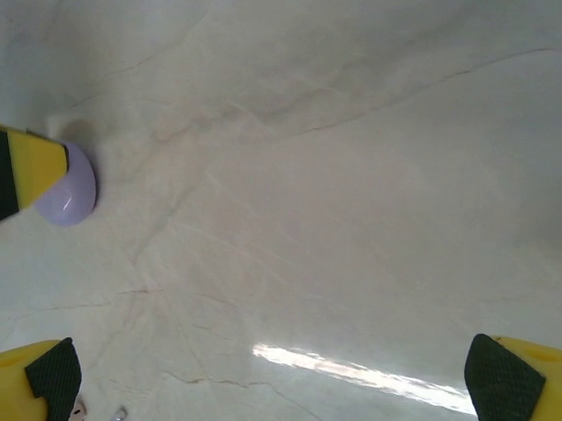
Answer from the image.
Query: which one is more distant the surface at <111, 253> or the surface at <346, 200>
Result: surface at <111, 253>
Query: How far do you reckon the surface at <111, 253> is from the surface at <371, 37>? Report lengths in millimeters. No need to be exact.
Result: 178
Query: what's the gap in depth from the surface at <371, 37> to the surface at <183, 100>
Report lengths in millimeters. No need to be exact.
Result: 47
